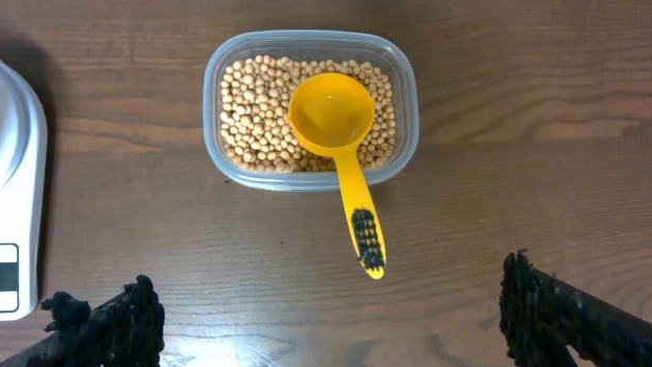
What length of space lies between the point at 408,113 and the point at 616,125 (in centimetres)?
26.9

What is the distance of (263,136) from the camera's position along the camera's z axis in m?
0.27

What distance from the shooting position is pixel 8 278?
0.869 feet

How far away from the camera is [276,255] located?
310 millimetres

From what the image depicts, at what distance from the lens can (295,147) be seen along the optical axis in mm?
271

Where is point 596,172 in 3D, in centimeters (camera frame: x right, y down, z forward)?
(28.4, -1.2, 35.8)

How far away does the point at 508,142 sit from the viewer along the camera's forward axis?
0.35 meters

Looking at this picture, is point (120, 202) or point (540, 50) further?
point (540, 50)

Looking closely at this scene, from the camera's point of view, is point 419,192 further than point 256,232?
Yes

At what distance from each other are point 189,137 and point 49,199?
5.13 inches

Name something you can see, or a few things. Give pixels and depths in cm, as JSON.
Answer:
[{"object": "scoop", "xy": [331, 112], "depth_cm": 27.1}]

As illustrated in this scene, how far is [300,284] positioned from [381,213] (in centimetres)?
10.0

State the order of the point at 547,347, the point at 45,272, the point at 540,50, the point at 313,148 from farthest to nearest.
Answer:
the point at 540,50 → the point at 45,272 → the point at 313,148 → the point at 547,347

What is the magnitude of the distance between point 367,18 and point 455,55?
9.9 centimetres

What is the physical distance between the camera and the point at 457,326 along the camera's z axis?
32.3cm

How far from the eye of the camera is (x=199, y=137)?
12.25 inches

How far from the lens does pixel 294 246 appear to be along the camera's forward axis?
0.31m

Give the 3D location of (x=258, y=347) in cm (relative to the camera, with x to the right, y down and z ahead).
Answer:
(-6.0, 14.5, 30.0)
